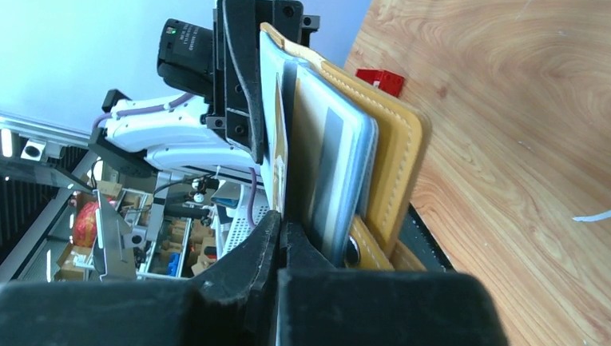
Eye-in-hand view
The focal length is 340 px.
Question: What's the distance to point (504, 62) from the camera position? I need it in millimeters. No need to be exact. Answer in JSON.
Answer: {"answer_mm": 312}

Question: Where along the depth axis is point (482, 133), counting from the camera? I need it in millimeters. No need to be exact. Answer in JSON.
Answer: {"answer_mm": 316}

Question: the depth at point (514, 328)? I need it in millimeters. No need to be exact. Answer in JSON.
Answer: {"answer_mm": 244}

